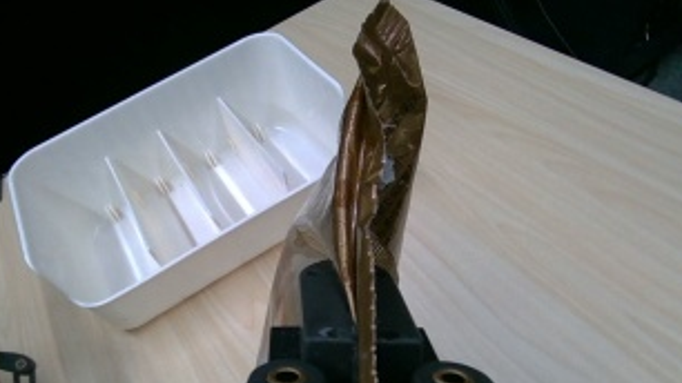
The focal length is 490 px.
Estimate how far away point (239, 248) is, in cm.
34.9
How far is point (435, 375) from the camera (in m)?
0.07
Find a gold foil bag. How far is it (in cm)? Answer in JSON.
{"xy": [348, 223], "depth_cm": 9.3}
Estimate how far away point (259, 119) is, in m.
0.44
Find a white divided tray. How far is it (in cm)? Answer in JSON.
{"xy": [161, 192], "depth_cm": 43.7}
